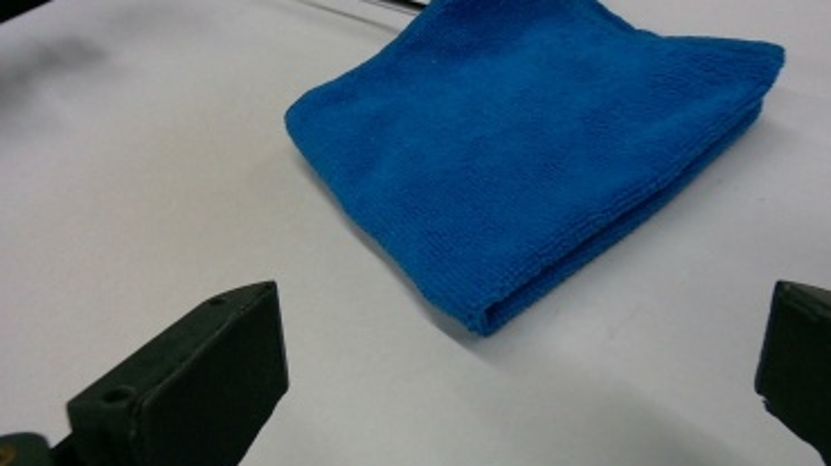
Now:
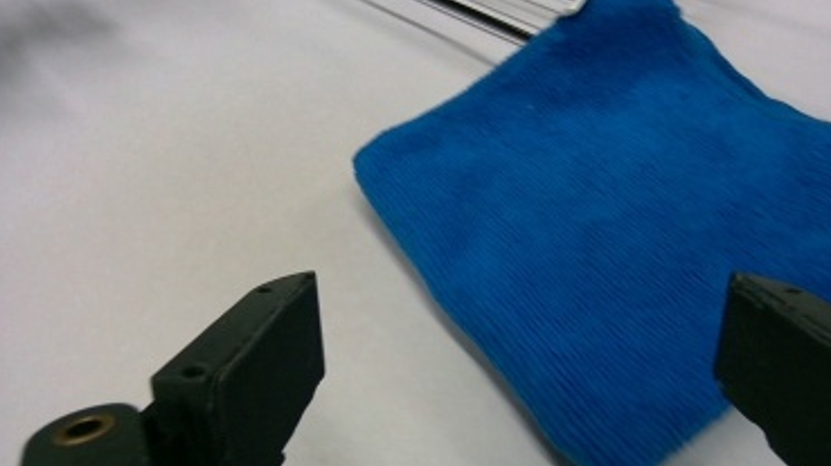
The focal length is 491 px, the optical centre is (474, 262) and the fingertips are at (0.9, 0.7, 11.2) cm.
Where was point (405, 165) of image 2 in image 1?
[325, 114]
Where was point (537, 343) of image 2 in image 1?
[415, 226]
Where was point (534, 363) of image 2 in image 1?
[412, 240]
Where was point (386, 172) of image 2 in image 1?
[307, 120]
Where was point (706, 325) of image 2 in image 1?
[554, 197]
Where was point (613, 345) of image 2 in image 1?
[478, 221]
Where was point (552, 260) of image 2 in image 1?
[439, 169]
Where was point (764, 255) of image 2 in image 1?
[614, 145]
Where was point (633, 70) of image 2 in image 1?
[521, 21]
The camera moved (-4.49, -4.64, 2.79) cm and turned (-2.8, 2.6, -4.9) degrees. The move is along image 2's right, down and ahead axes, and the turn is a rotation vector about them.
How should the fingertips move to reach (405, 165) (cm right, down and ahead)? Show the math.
In image 1: (325, 114)
Lens distortion: small
Without the rotation = (325, 114) rotated by (2.8, -2.6, 4.9) degrees = (312, 71)
Parallax in y = 71 − 165 = -94 px
Pixels from centre = 71 − 262 = -191 px
Depth = (focal length × move down − pixels from centre × move ahead) / parallax = (491 × (-4.64) − (-191) × 2.79) / (-94) = (-2278.24 − (-532.89)) / (-94) = -1745.35 / (-94) = 18.6 cm
Right of the camera = (x − centre x) × depth / focal length = (405 − 474) × 18.6 / 491 = -2.6 cm
Down from the camera = (y − centre y) × depth / focal length = (165 − 262) × 18.6 / 491 = -3.7 cm
Offset = (right, down, depth) − fingertips = (-2.6, -3.7, 18.6) − (0.9, 0.7, 11.2) = (-3.5, -4.4, 7.4) cm
Between the fingers? no
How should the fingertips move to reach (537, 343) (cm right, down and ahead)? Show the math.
In image 1: (415, 226)
Lens distortion: small
Without the rotation = (415, 226) rotated by (2.8, -2.6, 4.9) degrees = (396, 196)
Parallax in y = 196 − 343 = -147 px
Pixels from centre = 196 − 262 = -66 px
Depth = (focal length × move down − pixels from centre × move ahead) / parallax = (491 × (-4.64) − (-66) × 2.79) / (-147) = (-2278.24 − (-184.14)) / (-147) = -2094.1 / (-147) = 14.2 cm
Right of the camera = (x − centre x) × depth / focal length = (537 − 474) × 14.2 / 491 = 1.8 cm
Down from the camera = (y − centre y) × depth / focal length = (343 − 262) × 14.2 / 491 = 2.3 cm
Offset = (right, down, depth) − fingertips = (1.8, 2.3, 14.2) − (0.9, 0.7, 11.2) = (0.9, 1.6, 3.0) cm
Between the fingers? no
